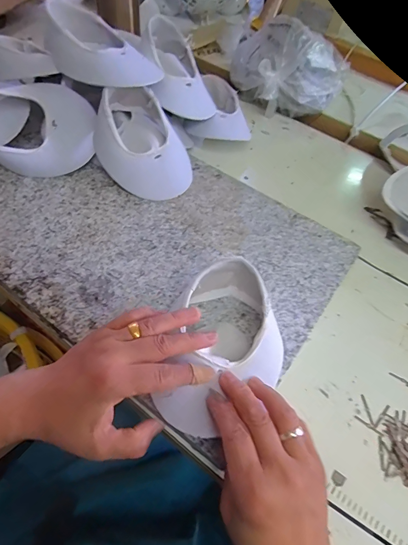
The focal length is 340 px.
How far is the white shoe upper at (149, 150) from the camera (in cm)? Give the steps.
Opposite edges: (103, 89), (168, 200)
Physical size ≈ 16.7 cm
Apparent size = √((168 − 103)² + (200 − 89)²) = 129 px
Distance from the camera = focal length × physical size ÷ apparent size = 340 × 16.7 ÷ 129 = 44.0 cm
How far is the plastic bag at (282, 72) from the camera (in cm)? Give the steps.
Opposite edges: (243, 35), (328, 105)
Physical size ≈ 18.2 cm
Apparent size = √((328 − 243)² + (105 − 35)²) = 110 px
Distance from the camera = focal length × physical size ÷ apparent size = 340 × 18.2 ÷ 110 = 56.3 cm
